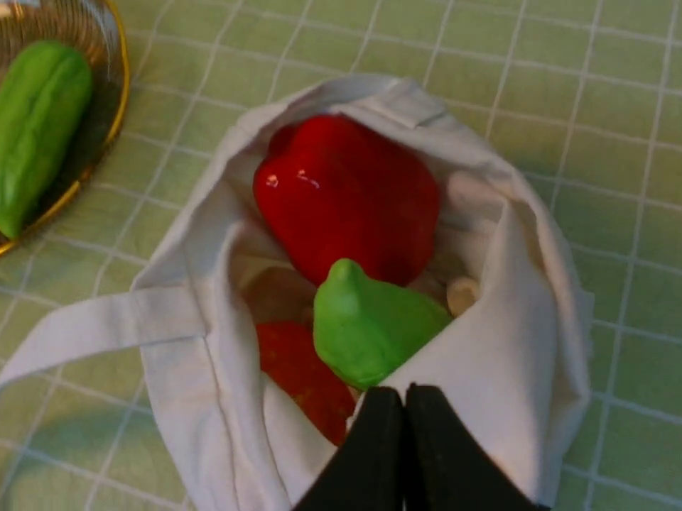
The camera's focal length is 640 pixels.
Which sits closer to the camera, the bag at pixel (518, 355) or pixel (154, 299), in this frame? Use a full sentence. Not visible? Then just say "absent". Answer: Comparing the bag at pixel (518, 355) with pixel (154, 299), the nearer to the camera is the bag at pixel (518, 355).
